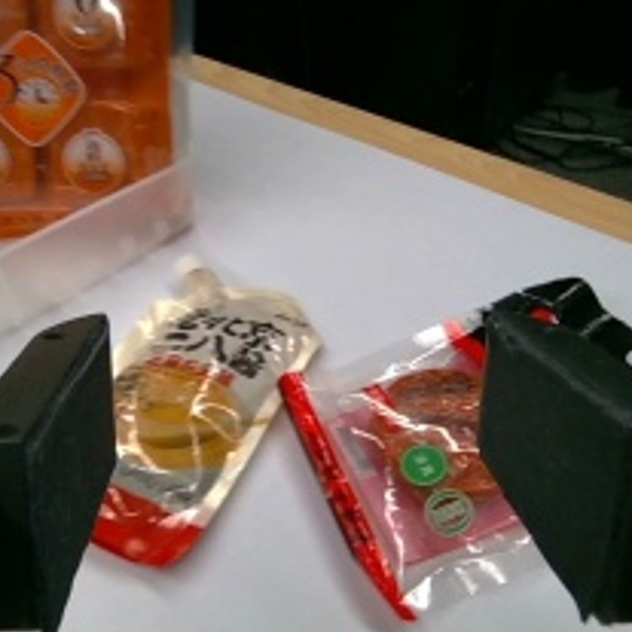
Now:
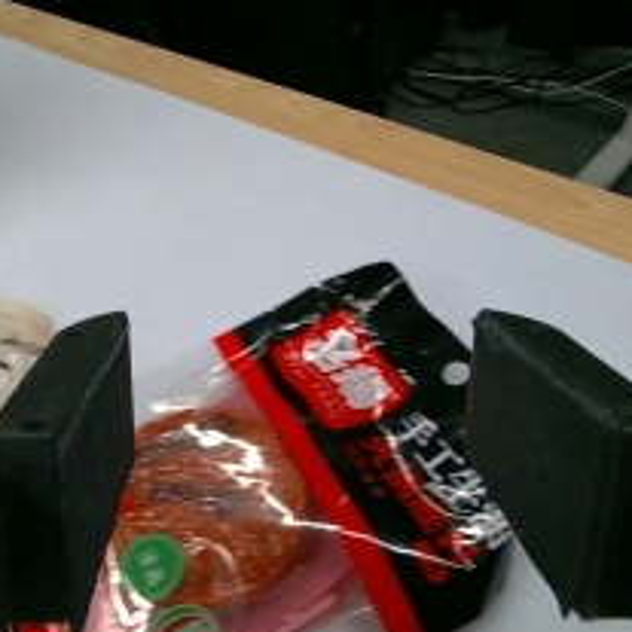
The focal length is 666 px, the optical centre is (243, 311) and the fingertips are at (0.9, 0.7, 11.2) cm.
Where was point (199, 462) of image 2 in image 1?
[451, 403]
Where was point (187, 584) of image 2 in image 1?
[449, 478]
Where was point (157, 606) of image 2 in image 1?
[430, 489]
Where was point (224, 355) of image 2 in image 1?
[449, 336]
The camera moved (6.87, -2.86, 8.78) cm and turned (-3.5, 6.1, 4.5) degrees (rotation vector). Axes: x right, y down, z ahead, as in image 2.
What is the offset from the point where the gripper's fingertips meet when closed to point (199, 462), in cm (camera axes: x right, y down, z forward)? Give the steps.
Same point in image 1: (451, 403)
Lens distortion: small
Corrected for the turn = (451, 403) rotated by (3.5, -6.1, -4.5) degrees = (379, 347)
Disparity in x = 379 - 199 = 180 px
Pixels from centre = 379 - 243 = 136 px
Depth = (focal length × move right - pixels from centre × move ahead) / disparity = (666 × 6.87 - 136 × 8.78) / 180 = (4575.42 - 1194.08) / 180 = 3381.34 / 180 = 18.8 cm
Right of the camera = (x - centre x) × depth / focal length = (199 - 243) × 18.8 / 666 = -1.2 cm
Down from the camera = (y - centre y) × depth / focal length = (462 - 311) × 18.8 / 666 = 4.3 cm
Offset = (right, down, depth) - fingertips = (-1.2, 4.3, 18.8) - (0.9, 0.7, 11.2) = (-2.1, 3.6, 7.6) cm
Is that point where the fingertips would close? no
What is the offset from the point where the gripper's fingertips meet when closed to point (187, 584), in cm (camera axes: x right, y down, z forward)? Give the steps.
Same point in image 1: (449, 478)
Lens distortion: small
Corrected for the turn = (449, 478) rotated by (3.5, -6.1, -4.5) degrees = (382, 418)
Disparity in x = 382 - 187 = 195 px
Pixels from centre = 382 - 243 = 139 px
Depth = (focal length × move right - pixels from centre × move ahead) / disparity = (666 × 6.87 - 139 × 8.78) / 195 = (4575.42 - 1220.42) / 195 = 3355 / 195 = 17.2 cm
Right of the camera = (x - centre x) × depth / focal length = (187 - 243) × 17.2 / 666 = -1.4 cm
Down from the camera = (y - centre y) × depth / focal length = (584 - 311) × 17.2 / 666 = 7.1 cm
Offset = (right, down, depth) - fingertips = (-1.4, 7.1, 17.2) - (0.9, 0.7, 11.2) = (-2.3, 6.4, 6.0) cm
Is that point where the fingertips would close? no
